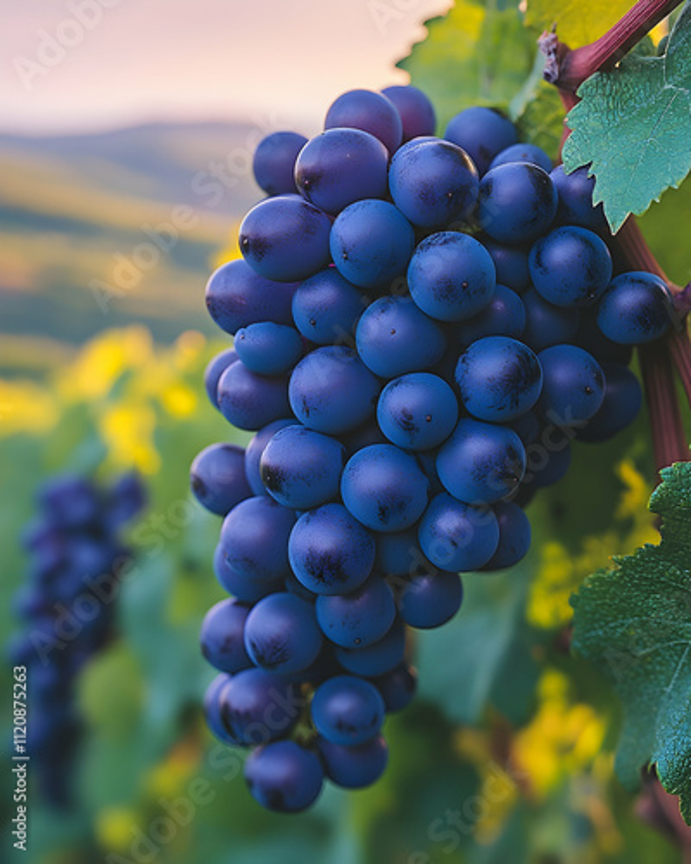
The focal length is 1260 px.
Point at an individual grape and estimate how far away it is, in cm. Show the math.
Pixel: (342, 170)
Endpoints: (296, 180), (387, 158)
Span in pixels = √((387 − 296)² + (180 − 158)²) = 94 px
True span ≈ 1.7 cm
Depth = focal length × true span / span in pixels = 1260 × 1.7 / 94 = 22.8 cm
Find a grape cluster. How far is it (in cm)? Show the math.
Pixel: (394, 408)
Endpoints: (265, 802), (493, 113)
Span in pixels = √((493 − 265)² + (802 − 113)²) = 726 px
True span ≈ 13.2 cm
Depth = focal length × true span / span in pixels = 1260 × 13.2 / 726 = 22.9 cm
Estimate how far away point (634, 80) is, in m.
0.224
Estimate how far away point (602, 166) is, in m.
0.221
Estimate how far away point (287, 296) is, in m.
0.236
